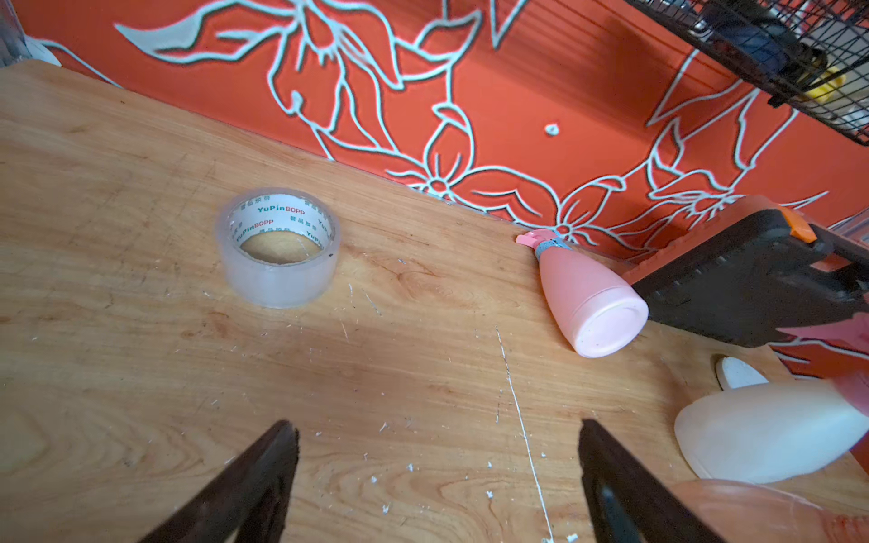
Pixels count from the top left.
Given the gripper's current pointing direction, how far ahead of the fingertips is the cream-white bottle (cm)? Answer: 11.3 cm
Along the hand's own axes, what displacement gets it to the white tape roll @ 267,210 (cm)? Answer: Left: 15.8 cm, up: 0.3 cm, forward: 20.6 cm
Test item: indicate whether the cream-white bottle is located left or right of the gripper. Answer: Right
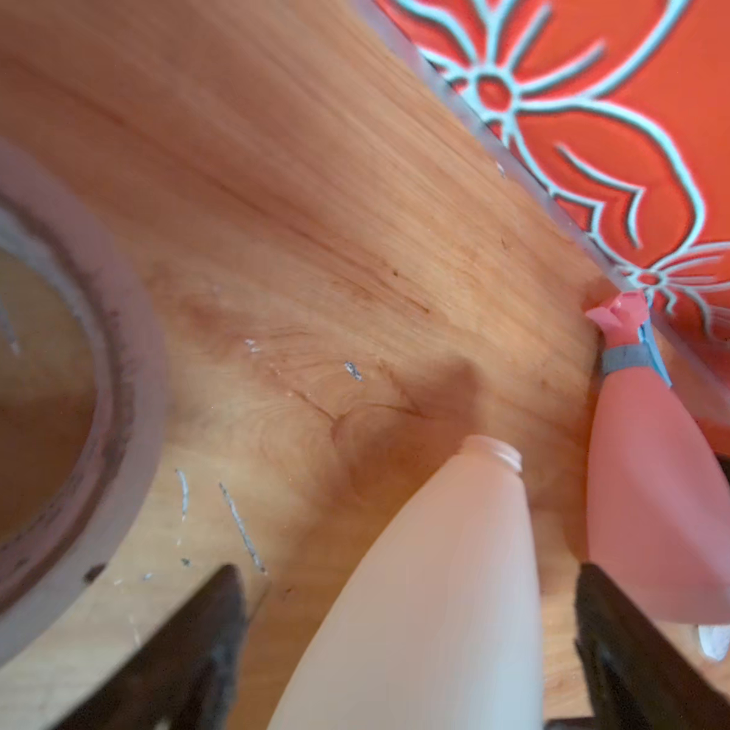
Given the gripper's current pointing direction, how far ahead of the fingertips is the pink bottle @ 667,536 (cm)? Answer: 9.2 cm
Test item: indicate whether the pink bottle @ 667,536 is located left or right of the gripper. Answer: Right
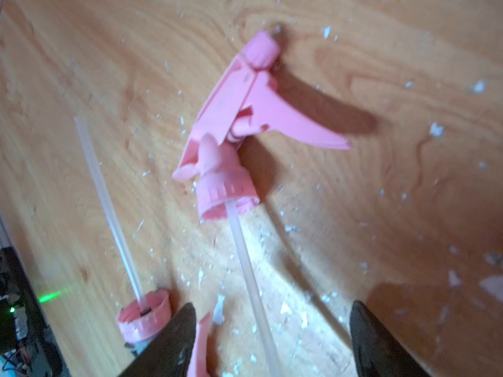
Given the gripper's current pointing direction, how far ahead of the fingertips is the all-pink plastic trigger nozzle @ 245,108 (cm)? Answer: 4.6 cm
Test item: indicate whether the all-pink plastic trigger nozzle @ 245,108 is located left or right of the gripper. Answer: Left
